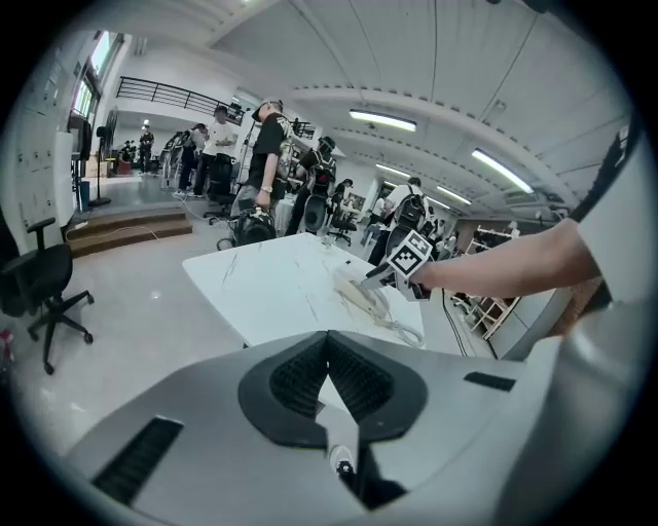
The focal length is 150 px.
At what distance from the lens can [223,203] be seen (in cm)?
219.7

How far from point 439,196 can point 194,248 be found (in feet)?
19.830

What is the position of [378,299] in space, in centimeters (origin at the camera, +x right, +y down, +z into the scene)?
(15.2, 11.9, 44.3)

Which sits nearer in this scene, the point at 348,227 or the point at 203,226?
the point at 203,226

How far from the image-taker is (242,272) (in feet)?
1.374

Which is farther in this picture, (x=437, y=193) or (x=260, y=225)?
(x=437, y=193)

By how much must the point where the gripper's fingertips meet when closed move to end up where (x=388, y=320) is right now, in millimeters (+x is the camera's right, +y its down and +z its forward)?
(179, 135, 336)

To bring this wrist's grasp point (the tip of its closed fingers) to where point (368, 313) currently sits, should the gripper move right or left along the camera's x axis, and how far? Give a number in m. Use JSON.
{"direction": "right", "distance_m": 0.116}

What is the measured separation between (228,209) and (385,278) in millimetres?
2968

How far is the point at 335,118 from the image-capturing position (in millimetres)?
3096

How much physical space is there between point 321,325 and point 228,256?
1.202 feet

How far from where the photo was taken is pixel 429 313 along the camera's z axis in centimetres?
200.9

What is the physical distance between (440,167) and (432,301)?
356.7 centimetres

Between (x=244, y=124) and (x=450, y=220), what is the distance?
8.443 meters

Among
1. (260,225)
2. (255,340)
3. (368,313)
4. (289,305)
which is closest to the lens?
(255,340)

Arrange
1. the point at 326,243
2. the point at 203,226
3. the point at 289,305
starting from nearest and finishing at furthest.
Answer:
the point at 289,305 → the point at 326,243 → the point at 203,226

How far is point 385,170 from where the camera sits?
14.273 feet

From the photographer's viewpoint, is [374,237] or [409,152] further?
[409,152]

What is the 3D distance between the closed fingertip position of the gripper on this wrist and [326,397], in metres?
0.206

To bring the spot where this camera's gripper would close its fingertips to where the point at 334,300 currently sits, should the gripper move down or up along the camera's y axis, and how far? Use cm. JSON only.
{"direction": "down", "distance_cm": 7.0}

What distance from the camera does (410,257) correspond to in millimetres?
324

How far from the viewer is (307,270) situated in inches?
22.09

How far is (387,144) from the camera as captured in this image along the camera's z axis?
3.432 meters

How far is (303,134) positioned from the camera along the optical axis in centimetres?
604.7

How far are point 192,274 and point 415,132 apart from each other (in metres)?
4.035

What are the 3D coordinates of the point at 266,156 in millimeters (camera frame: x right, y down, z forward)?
(-445, -753, 964)

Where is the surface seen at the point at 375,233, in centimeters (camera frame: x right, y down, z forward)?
(71.4, -39.1, 224.1)
